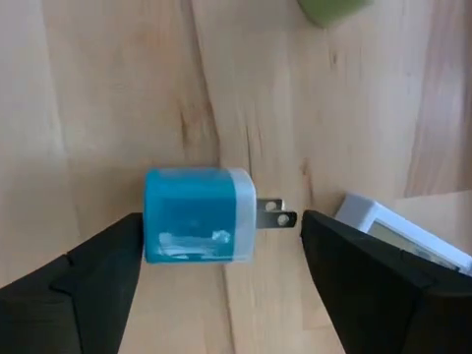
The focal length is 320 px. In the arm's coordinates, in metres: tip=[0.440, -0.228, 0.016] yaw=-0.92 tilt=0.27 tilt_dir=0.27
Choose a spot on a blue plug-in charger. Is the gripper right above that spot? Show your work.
Blue plug-in charger: at (206, 212)
Going straight down, the gripper lands at: (230, 228)
Error right in the image ≈ -0.010 m
Error up in the image ≈ 0.007 m
Image right, in the arm's axes = (cos(yaw), sin(yaw)) = (cos(-0.92), sin(-0.92)) = (0.606, -0.796)
Image up, in the arm's axes = (-sin(yaw), cos(yaw)) = (0.796, 0.606)
Move = error right × image right + error up × image up = -0.010 × (0.606, -0.796) + 0.007 × (0.796, 0.606) = (0.000, 0.012) m
Goal = tip + move = (0.440, -0.228) + (0.000, 0.012) = (0.440, -0.216) m
Length of the move = √(0.000² + 0.012²) = 0.012 m
Lined up (within 0.02 m)? 0.012 < 0.02, so yes
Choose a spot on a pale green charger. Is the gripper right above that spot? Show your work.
Pale green charger: at (328, 14)
Going straight down, the gripper lands at: (230, 228)
Error right in the image ≈ 0.038 m
Error up in the image ≈ 0.075 m
Image right, in the arm's axes = (cos(yaw), sin(yaw)) = (cos(-0.92), sin(-0.92)) = (0.606, -0.796)
Image up, in the arm's axes = (-sin(yaw), cos(yaw)) = (0.796, 0.606)
Move = error right × image right + error up × image up = 0.038 × (0.606, -0.796) + 0.075 × (0.796, 0.606) = (0.083, 0.015) m
Goal = tip + move = (0.440, -0.228) + (0.083, 0.015) = (0.523, -0.213) m
Length of the move = √(0.083² + 0.015²) = 0.084 m
Lined up (within 0.02 m)? 0.084 ≥ 0.02, so no
